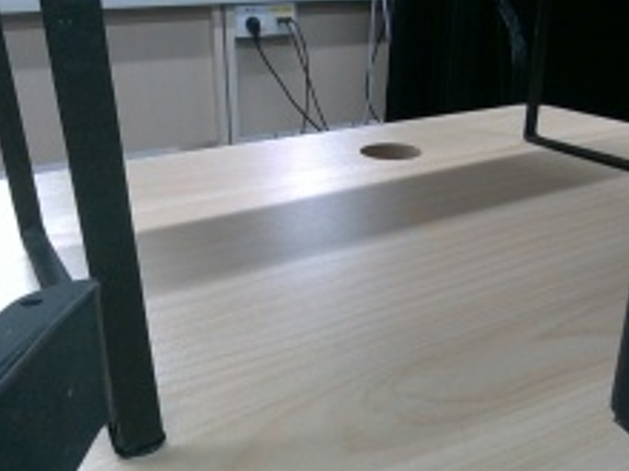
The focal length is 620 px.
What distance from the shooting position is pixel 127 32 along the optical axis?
4.448 ft

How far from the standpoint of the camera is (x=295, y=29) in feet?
4.951

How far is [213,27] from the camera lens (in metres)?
1.426

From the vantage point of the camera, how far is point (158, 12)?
136.9 cm
